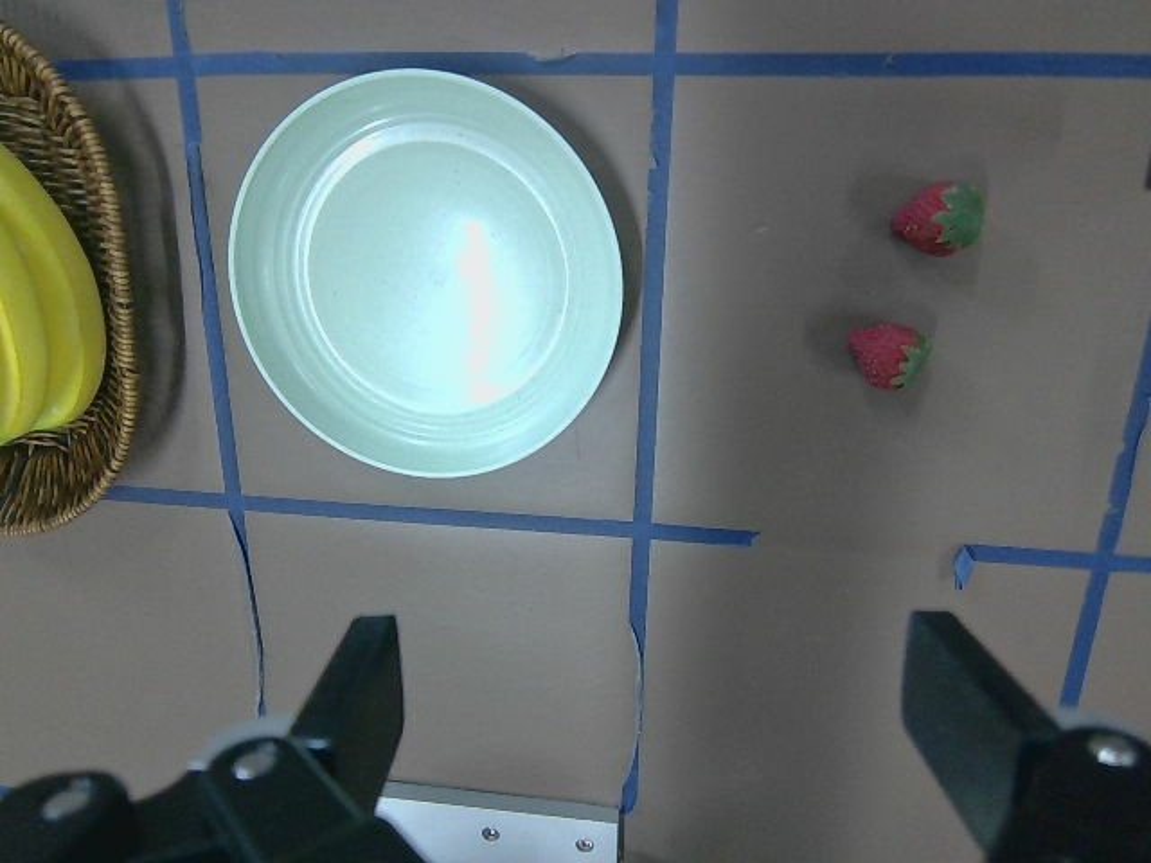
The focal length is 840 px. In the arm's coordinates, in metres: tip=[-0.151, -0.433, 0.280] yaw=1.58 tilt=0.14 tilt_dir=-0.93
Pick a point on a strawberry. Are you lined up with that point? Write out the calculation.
Strawberry: pixel (941, 220)
Going straight down, the gripper lands at: (687, 346)
Gap right in the picture ≈ 0.109 m
Gap up in the picture ≈ 0.062 m
Picture right, in the arm's axes = (cos(yaw), sin(yaw)) = (cos(1.58), sin(1.58)) = (-0.009, 1.000)
Picture up, in the arm's axes = (-sin(yaw), cos(yaw)) = (-1.000, -0.009)
Move = gap right × picture right + gap up × picture up = 0.109 × (-0.009, 1.000) + 0.062 × (-1.000, -0.009) = (-0.063, 0.108) m
Goal = tip + move = (-0.151, -0.433) + (-0.063, 0.108) = (-0.214, -0.325) m
Length of the move = √((-0.063)² + 0.108²) = 0.125 m
Lined up (within 0.02 m)? 0.125 ≥ 0.02, so no
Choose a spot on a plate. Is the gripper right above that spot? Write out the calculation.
Plate: pixel (425, 274)
Going straight down, the gripper lands at: (687, 346)
Gap right in the picture ≈ -0.132 m
Gap up in the picture ≈ 0.038 m
Picture right, in the arm's axes = (cos(yaw), sin(yaw)) = (cos(1.58), sin(1.58)) = (-0.009, 1.000)
Picture up, in the arm's axes = (-sin(yaw), cos(yaw)) = (-1.000, -0.009)
Move = gap right × picture right + gap up × picture up = -0.132 × (-0.009, 1.000) + 0.038 × (-1.000, -0.009) = (-0.037, -0.132) m
Goal = tip + move = (-0.151, -0.433) + (-0.037, -0.132) = (-0.188, -0.565) m
Length of the move = √((-0.037)² + (-0.132)²) = 0.137 m
Lined up (within 0.02 m)? 0.137 ≥ 0.02, so no
